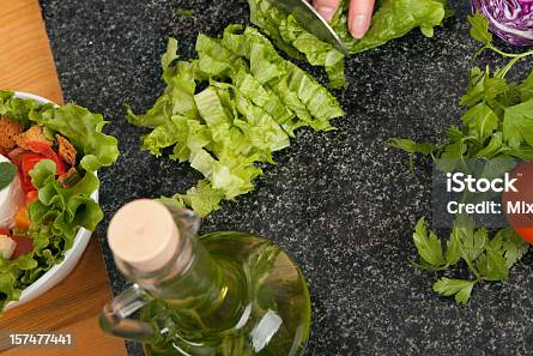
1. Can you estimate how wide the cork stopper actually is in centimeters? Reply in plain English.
3 cm wide.
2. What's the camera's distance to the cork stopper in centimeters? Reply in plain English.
The depth is 52 cm.
